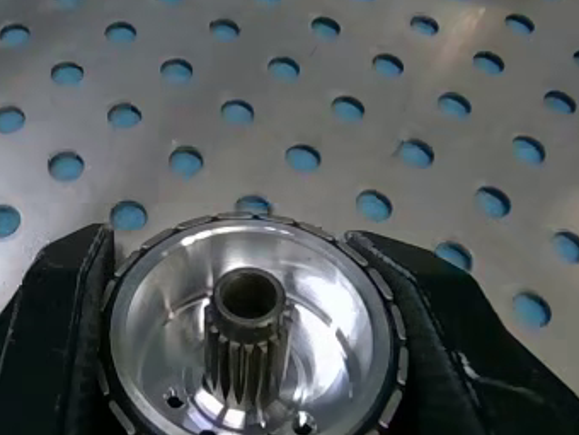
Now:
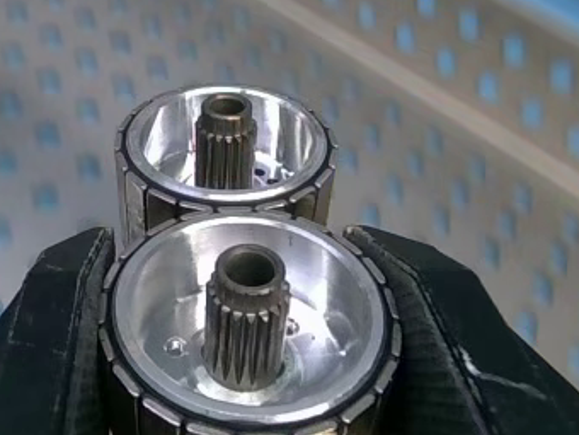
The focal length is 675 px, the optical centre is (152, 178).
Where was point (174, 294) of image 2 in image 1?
moved
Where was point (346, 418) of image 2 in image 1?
on the gripper
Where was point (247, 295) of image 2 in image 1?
on the gripper
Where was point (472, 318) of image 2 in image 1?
on the gripper
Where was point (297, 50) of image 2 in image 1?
out of view
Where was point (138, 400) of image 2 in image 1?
on the gripper
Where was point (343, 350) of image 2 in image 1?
on the gripper
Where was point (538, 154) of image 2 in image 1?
out of view
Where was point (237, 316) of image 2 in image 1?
on the gripper
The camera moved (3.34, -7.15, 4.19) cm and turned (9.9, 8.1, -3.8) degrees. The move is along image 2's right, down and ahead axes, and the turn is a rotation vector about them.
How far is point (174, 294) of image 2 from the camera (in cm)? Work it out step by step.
Match in image 1: it moved, so can't triangulate
Estimated depth ≈ 8.6 cm
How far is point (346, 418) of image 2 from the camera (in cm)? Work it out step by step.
Match in image 1: it moves with the camera, so can't triangulate
Estimated depth ≈ 6.8 cm
